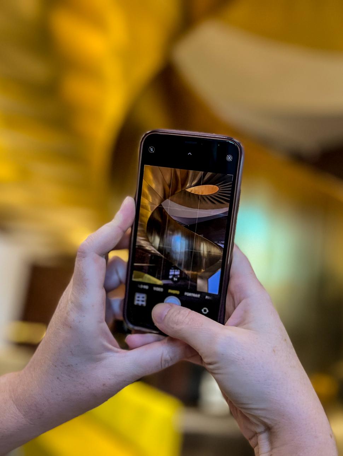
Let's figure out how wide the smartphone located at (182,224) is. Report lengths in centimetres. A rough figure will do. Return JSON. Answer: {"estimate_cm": 7}
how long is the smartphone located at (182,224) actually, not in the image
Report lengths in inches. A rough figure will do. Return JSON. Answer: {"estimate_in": 6}
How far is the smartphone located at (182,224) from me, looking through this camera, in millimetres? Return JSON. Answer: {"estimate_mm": 414}
